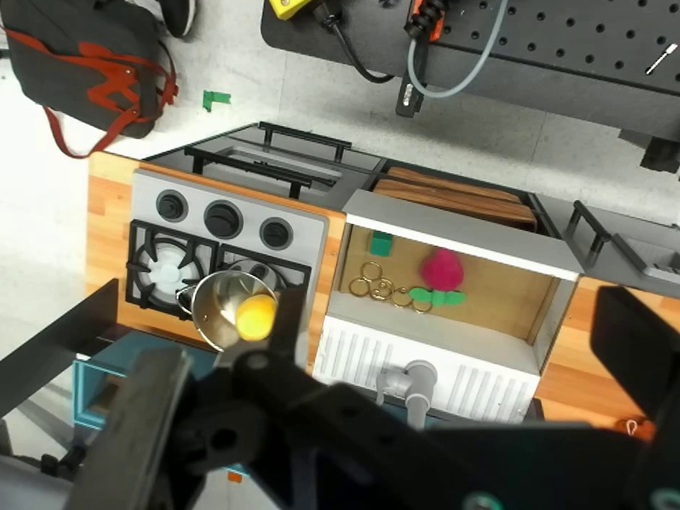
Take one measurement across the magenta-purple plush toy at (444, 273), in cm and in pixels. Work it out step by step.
Physical size ≈ 6.4 cm
Edge pixels: (429, 258), (458, 286)
Size in pixels = √((458 − 429)² + (286 − 258)²) = 40 px
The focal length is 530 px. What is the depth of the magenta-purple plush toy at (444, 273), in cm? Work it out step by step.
Distance from the camera = focal length × physical size / size in pixels = 530 × 6.4 / 40 = 84.8 cm
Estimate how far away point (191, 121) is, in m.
1.41
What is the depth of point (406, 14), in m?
0.71
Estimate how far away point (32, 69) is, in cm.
128.2
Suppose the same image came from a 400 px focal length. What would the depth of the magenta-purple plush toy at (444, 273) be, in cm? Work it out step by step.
Distance from the camera = focal length × physical size / size in pixels = 400 × 6.4 / 40 = 64.0 cm
